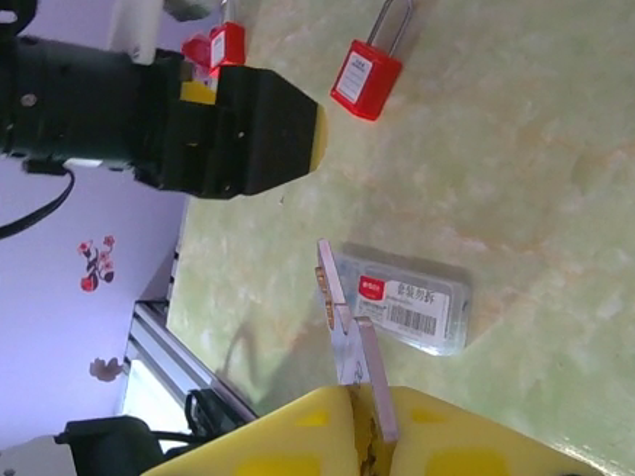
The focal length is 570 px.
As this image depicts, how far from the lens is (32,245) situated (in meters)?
0.65

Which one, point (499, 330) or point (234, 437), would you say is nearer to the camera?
point (234, 437)

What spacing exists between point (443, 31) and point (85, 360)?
1.927ft

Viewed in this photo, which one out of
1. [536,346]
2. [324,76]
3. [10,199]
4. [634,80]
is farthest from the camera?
[10,199]

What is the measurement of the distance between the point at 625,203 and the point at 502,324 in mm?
91

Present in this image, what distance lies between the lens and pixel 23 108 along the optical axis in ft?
0.76

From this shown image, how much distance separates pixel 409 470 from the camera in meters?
0.07

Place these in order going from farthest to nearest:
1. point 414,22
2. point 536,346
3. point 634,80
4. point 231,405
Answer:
1. point 231,405
2. point 414,22
3. point 536,346
4. point 634,80

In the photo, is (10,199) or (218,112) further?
(10,199)

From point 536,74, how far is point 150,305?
1.866ft

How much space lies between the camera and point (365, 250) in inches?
15.47

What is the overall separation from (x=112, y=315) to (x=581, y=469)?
2.356 ft

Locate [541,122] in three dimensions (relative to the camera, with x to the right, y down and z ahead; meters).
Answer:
(0.118, -0.061, 0.288)

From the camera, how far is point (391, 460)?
71 millimetres

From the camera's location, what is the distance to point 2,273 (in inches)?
25.26

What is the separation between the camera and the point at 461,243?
1.070 feet

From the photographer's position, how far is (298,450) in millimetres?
74

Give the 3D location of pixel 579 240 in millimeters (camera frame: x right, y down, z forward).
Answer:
(127, 1, 268)

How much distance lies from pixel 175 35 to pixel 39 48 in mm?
483

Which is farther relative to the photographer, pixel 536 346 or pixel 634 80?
pixel 536 346

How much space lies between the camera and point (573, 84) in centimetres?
27.4

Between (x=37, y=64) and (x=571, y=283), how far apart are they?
257mm

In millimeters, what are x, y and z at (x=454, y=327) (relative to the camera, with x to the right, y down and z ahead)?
(76, 49, 313)
